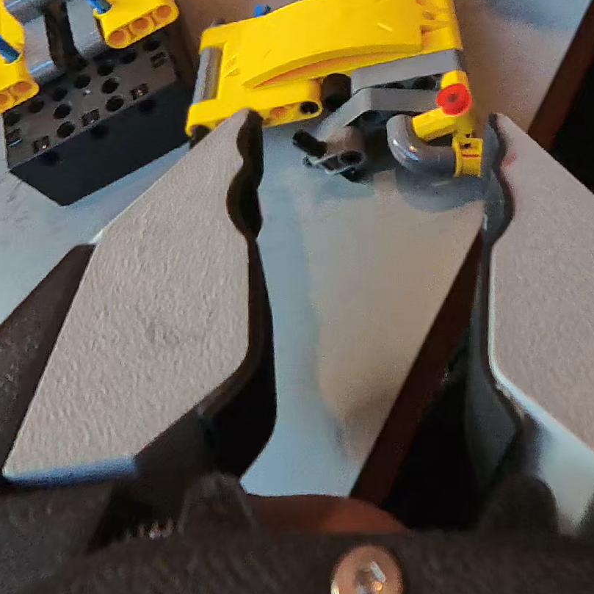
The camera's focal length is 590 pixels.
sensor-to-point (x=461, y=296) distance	15 cm
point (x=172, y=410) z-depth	7 cm
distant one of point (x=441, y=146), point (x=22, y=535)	point (x=441, y=146)
